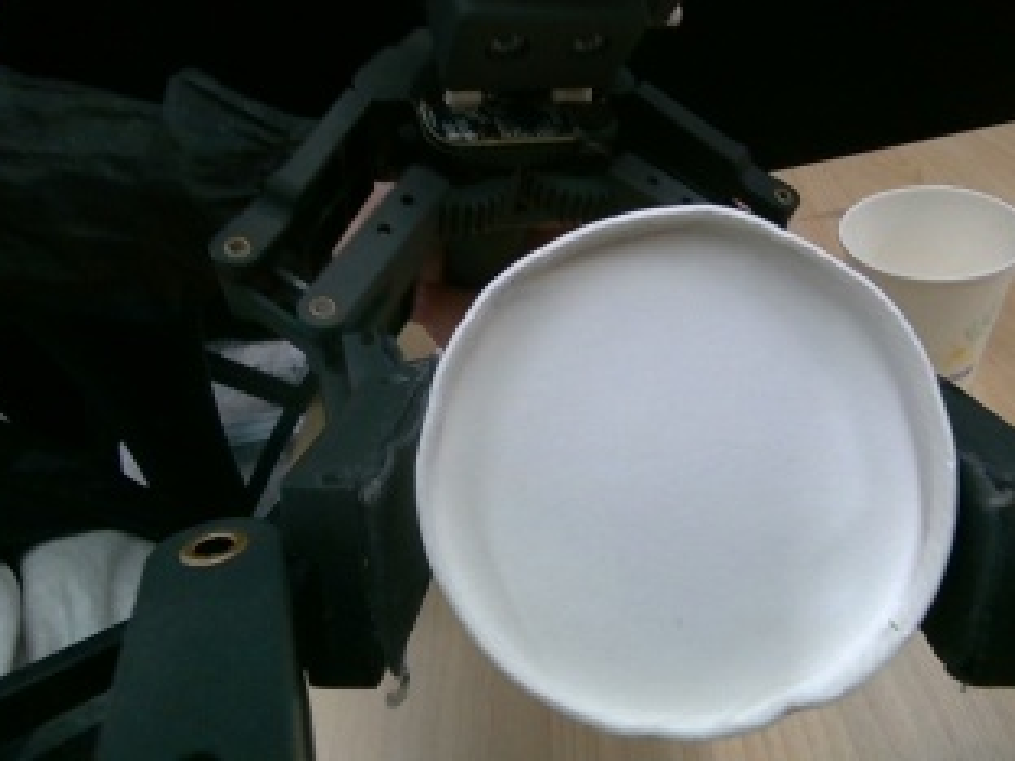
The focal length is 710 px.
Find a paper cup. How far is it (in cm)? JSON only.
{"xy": [684, 473], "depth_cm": 7.6}
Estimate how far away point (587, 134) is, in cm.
17.1
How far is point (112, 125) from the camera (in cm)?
27.0
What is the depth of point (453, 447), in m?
0.08
